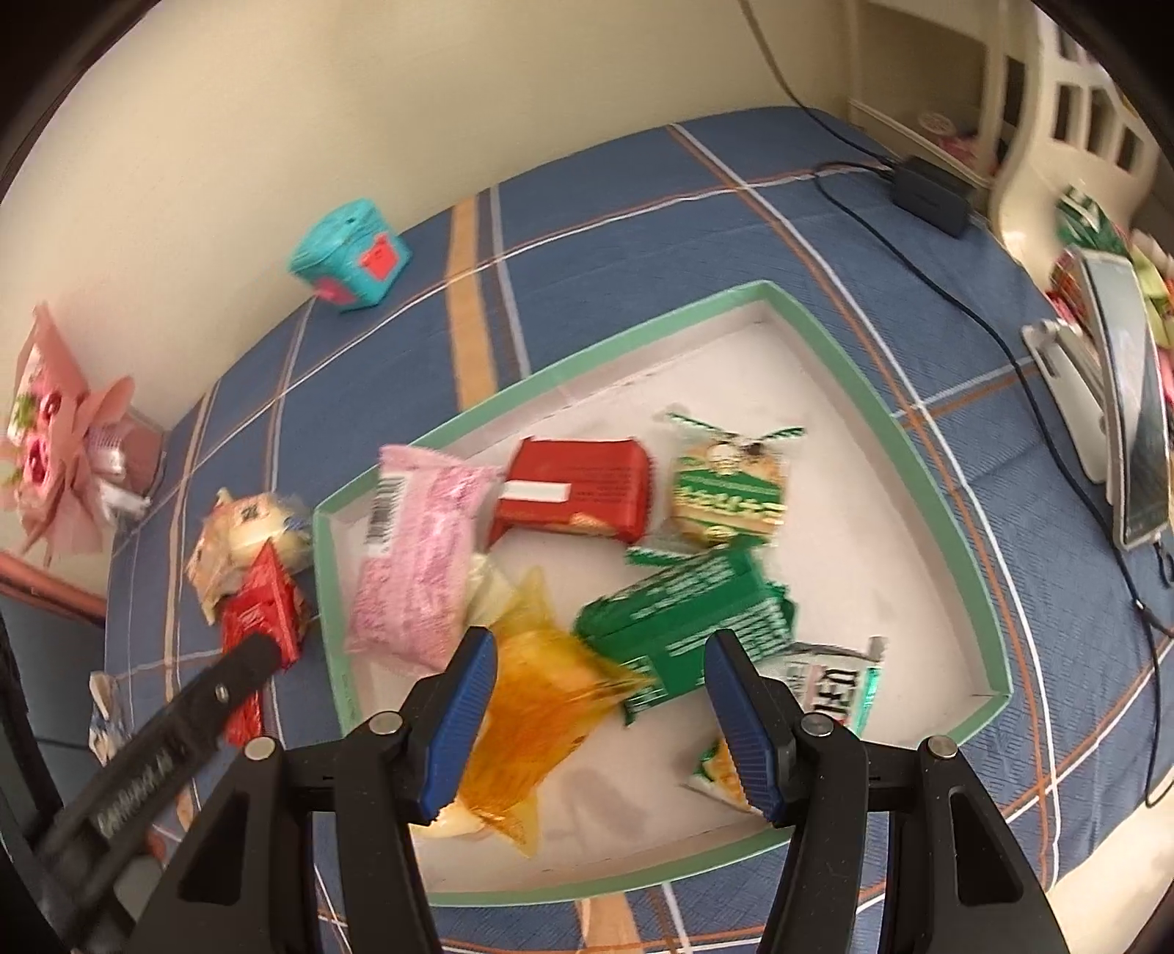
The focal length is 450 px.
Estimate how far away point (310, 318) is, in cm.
37.8
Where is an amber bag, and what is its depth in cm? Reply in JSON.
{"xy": [535, 720], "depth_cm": 14.5}
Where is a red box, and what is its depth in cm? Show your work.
Location: (579, 492)
Opposite edges: (502, 491), (653, 491)
Apparent size = 653 - 502 = 151 px
Actual size ≈ 6.7 cm
Distance from the camera = focal length × actual size / apparent size = 450 × 6.7 / 151 = 20.0 cm
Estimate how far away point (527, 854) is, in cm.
14.6
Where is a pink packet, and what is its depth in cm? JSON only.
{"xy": [417, 565], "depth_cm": 17.2}
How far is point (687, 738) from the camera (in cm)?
17.0
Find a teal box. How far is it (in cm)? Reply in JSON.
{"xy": [348, 257], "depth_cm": 29.0}
